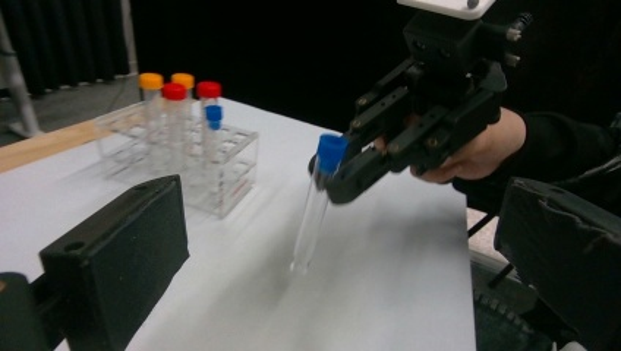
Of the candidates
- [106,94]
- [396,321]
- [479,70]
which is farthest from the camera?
[106,94]

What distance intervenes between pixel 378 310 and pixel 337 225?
11.0cm

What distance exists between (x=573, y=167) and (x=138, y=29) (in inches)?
59.51

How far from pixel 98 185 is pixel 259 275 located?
22.1 centimetres

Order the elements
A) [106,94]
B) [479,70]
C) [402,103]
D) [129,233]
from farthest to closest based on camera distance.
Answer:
[106,94] > [402,103] > [479,70] > [129,233]

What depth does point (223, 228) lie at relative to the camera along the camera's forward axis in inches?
12.91

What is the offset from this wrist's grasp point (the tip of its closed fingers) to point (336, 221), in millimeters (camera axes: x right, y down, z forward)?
(20, 45, 253)

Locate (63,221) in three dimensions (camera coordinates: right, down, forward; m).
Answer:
(-0.236, 0.043, 0.301)

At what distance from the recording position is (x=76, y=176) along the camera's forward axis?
0.361 meters

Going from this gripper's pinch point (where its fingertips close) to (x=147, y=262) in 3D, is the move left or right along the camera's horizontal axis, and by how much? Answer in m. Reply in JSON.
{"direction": "left", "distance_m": 0.045}

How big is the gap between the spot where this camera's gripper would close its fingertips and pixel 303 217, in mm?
99

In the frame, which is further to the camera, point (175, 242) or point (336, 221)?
point (336, 221)

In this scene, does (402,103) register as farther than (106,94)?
No

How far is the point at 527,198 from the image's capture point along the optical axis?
0.248ft

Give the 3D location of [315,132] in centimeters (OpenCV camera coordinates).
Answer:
(0.9, -7.9, 57.1)

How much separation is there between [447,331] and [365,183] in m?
0.165

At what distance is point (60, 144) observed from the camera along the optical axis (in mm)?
450

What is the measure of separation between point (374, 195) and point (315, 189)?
9.49 inches

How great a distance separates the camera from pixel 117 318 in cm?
6.0

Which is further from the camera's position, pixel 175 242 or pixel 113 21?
pixel 113 21

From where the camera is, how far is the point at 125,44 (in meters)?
2.313

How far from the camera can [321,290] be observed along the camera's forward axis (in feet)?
0.924

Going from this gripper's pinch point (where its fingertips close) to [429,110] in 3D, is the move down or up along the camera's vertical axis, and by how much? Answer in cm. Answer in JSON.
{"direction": "up", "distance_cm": 4.9}

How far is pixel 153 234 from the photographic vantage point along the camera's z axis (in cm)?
7.1

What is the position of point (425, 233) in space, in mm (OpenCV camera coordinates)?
(135, 67, 373)

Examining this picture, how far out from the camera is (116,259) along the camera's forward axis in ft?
0.194

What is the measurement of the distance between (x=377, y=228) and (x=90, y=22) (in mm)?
2498
